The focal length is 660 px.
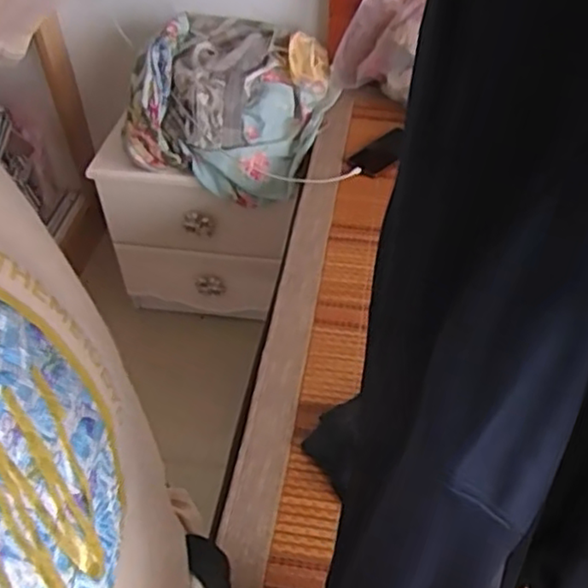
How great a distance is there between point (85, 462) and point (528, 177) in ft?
0.606

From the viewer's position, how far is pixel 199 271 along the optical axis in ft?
5.213

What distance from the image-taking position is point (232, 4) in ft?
4.837

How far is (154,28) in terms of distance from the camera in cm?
147.6

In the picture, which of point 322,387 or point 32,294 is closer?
point 32,294

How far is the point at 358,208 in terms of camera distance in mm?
1201

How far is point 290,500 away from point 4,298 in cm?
63.9

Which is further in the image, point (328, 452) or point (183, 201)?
point (183, 201)

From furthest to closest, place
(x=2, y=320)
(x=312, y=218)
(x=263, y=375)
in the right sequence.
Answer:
1. (x=312, y=218)
2. (x=263, y=375)
3. (x=2, y=320)

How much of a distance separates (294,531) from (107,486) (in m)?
0.565

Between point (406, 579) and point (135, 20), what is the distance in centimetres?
148.2

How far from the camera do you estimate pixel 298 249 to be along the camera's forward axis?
1119 mm

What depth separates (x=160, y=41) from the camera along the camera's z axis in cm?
141.7

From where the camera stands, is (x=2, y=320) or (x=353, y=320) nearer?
(x=2, y=320)

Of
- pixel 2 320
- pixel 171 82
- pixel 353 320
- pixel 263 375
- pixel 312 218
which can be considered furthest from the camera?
pixel 171 82

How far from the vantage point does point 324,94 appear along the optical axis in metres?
1.465

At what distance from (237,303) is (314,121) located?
0.487m

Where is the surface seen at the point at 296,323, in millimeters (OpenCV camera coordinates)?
(4, 47, 1017)

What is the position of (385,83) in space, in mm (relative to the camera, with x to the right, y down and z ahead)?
(199, -459, 1429)

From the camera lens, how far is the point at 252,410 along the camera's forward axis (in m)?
0.898

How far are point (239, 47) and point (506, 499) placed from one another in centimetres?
138.8

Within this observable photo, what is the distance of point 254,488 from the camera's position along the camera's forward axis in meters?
0.822

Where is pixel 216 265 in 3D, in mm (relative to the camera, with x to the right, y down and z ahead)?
(-184, -67, 1565)
